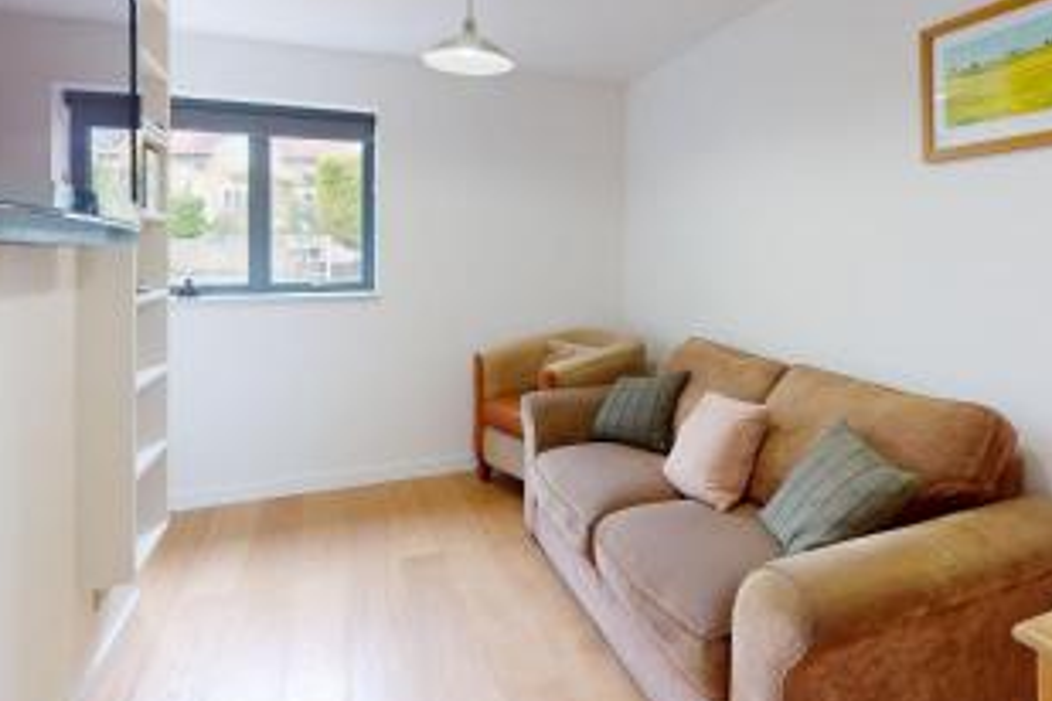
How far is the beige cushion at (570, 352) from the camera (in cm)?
376.4
